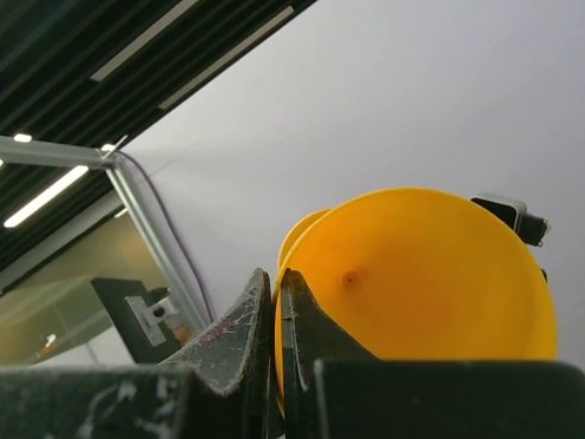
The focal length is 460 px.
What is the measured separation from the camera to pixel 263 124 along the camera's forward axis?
912 millimetres

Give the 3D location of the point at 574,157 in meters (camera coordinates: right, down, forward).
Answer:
(0.465, -0.102, 0.751)

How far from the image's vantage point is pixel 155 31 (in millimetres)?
2502

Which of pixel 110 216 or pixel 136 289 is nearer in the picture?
pixel 136 289

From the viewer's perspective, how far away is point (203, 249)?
3.163ft

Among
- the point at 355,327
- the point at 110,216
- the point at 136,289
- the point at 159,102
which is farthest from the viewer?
the point at 110,216

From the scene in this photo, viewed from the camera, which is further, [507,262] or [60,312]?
[60,312]

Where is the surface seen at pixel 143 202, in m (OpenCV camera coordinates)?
(-0.319, -0.037, 0.989)

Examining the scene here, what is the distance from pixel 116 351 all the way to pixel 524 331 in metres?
4.216

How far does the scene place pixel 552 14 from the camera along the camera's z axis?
2.454 feet

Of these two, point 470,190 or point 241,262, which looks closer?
point 470,190

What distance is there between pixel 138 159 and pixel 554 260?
0.835 meters

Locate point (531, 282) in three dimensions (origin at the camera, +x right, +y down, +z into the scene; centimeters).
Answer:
(8.0, 2.1, 15.4)

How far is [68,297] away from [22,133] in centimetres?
206.5

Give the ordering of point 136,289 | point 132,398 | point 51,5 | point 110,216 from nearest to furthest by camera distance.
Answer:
1. point 132,398
2. point 136,289
3. point 51,5
4. point 110,216

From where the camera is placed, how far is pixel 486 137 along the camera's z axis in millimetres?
789

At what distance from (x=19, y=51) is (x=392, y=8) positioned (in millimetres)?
1964

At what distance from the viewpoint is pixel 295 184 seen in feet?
2.945

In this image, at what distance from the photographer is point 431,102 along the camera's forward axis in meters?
0.813

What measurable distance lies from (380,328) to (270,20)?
10.310 feet

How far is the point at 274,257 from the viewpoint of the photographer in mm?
919

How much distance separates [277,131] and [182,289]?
0.376m

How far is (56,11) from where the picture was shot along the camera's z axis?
201.9 cm
